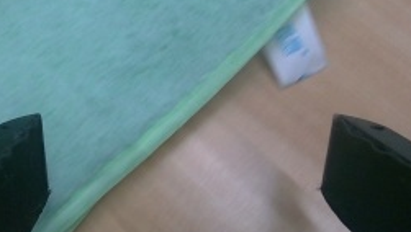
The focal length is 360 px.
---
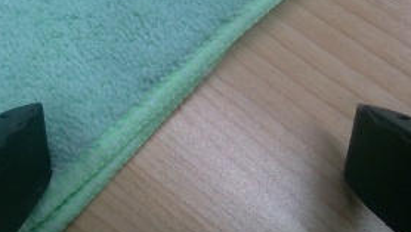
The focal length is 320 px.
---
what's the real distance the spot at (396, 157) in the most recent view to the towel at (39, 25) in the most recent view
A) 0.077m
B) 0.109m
B
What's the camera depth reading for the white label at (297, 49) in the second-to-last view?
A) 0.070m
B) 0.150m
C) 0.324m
B
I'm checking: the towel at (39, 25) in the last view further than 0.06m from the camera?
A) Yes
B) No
A
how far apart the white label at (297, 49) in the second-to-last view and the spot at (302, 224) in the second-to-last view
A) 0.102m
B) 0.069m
B
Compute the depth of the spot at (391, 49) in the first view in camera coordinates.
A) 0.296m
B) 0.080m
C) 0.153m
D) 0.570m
C
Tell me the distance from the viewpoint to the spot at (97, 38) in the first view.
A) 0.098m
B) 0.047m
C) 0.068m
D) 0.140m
D
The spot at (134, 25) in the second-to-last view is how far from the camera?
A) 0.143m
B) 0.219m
A
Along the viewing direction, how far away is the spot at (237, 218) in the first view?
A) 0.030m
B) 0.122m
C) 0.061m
B
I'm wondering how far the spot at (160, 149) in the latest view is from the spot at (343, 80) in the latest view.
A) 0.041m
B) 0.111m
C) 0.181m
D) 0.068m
D
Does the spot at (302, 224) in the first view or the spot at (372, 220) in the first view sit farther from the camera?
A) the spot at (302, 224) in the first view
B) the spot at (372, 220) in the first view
A
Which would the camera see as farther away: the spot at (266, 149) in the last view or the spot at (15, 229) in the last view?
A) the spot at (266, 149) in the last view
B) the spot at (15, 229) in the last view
A
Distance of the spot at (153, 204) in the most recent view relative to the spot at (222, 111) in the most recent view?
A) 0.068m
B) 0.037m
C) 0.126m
B
